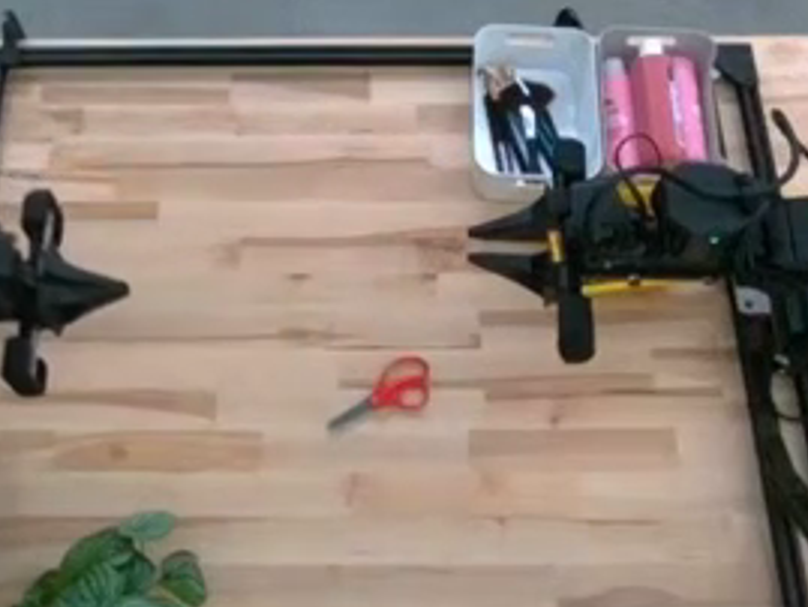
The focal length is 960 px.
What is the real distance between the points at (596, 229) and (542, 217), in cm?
8.6
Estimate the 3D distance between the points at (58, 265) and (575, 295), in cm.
45.5
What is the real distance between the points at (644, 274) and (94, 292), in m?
0.481
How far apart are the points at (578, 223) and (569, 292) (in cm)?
5.9
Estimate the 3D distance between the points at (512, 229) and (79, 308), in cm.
39.8
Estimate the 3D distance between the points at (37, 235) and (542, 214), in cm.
46.0
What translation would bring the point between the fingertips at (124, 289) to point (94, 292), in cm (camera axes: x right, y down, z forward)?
-2.5, 0.1, -1.2
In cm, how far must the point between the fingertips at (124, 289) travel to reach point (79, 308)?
4.4
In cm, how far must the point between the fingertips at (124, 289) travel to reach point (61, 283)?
5.8
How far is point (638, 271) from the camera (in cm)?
78.6
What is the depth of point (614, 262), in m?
0.743
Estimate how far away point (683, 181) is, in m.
0.716
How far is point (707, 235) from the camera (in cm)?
70.8
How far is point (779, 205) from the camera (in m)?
0.772
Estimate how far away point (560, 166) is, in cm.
82.1
